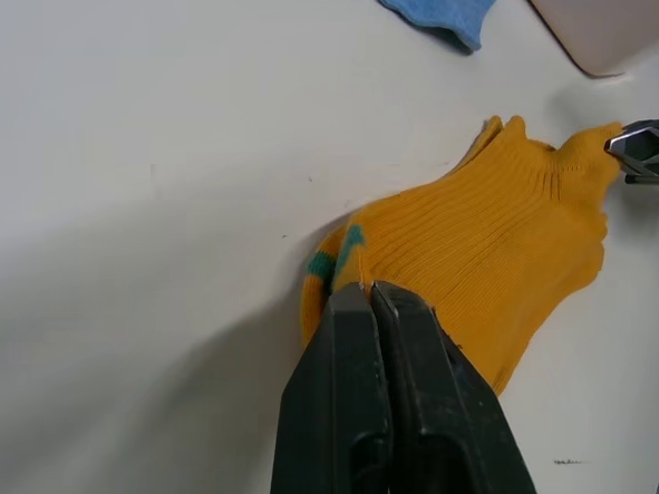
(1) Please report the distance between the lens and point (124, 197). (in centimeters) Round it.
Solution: 12 cm.
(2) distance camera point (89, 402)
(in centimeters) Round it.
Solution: 10 cm.
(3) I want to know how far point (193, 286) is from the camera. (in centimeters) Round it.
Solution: 12 cm.
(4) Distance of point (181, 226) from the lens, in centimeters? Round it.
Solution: 13 cm.
